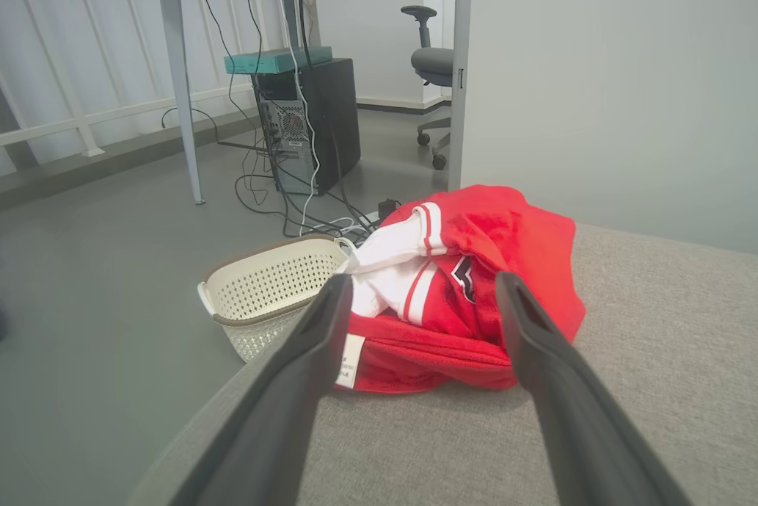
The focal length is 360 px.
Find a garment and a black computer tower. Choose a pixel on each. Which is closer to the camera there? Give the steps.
Garment: pixel (409, 306), depth ≈ 21.7 cm
Black computer tower: pixel (327, 82), depth ≈ 114.4 cm
Depths: 21.7 < 114.4
Answer: garment
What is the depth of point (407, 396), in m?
0.23
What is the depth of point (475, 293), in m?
0.21
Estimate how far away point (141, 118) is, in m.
1.48
